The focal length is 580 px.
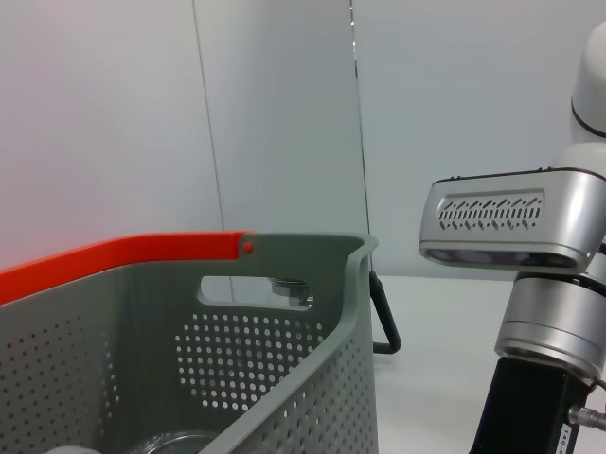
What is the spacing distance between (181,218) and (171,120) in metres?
0.100

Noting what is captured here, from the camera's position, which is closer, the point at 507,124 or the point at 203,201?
the point at 203,201

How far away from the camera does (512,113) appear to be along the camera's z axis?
870 mm

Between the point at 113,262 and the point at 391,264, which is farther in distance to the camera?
the point at 391,264

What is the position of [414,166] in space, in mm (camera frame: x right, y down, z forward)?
(194, -106, 948)

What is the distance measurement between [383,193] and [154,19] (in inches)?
20.55

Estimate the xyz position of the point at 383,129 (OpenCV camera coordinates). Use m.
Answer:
(0.144, -0.169, 0.956)

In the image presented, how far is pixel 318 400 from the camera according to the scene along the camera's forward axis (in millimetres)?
308

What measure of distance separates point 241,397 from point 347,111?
1.877 ft

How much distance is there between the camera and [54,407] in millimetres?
451

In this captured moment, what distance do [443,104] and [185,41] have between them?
0.459 m

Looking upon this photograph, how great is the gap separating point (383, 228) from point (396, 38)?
1.019ft

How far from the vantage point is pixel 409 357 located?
650 millimetres

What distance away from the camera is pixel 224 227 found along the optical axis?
0.666 m

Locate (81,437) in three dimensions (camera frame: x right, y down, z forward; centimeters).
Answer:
(-17.3, 16.8, 47.1)

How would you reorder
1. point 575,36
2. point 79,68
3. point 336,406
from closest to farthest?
point 336,406 → point 79,68 → point 575,36

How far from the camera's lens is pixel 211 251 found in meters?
0.487

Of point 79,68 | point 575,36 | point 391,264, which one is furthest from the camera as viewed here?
point 391,264

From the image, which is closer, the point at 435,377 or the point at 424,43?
the point at 435,377

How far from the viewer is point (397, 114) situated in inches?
37.06

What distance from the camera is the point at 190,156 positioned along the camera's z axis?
2.017 feet

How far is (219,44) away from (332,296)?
0.359m

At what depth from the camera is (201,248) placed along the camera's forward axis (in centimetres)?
49.1
